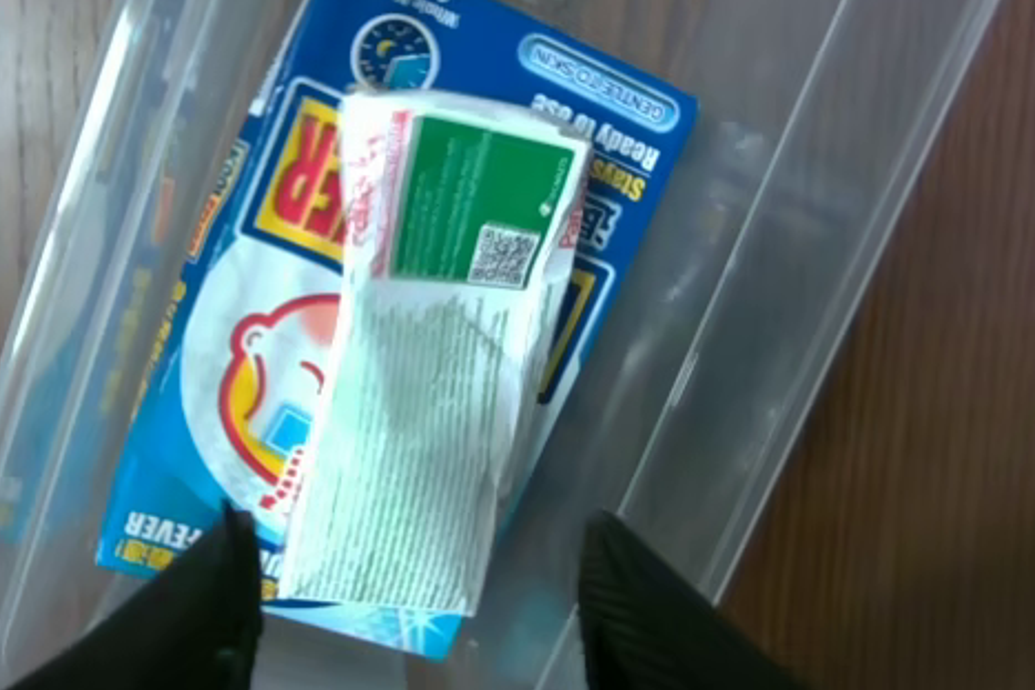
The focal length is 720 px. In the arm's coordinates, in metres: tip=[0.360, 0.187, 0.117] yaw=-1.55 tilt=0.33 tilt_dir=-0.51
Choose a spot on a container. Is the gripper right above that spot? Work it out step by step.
Container: pixel (807, 12)
Going straight down, the gripper lands at: (349, 358)
Gap right in the picture ≈ 0.141 m
Gap up in the picture ≈ 0.105 m
Picture right, in the arm's axes = (cos(yaw), sin(yaw)) = (cos(-1.55), sin(-1.55)) = (0.021, -1.000)
Picture up, in the arm's axes = (-sin(yaw), cos(yaw)) = (1.000, 0.021)
Move = gap right × picture right + gap up × picture up = 0.141 × (0.021, -1.000) + 0.105 × (1.000, 0.021) = (0.108, -0.139) m
New position = tip + move = (0.360, 0.187) + (0.108, -0.139) = (0.468, 0.048) m
Length of the move = √(0.108² + (-0.139)²) = 0.176 m
Lined up (within 0.02 m)? 0.176 ≥ 0.02, so no
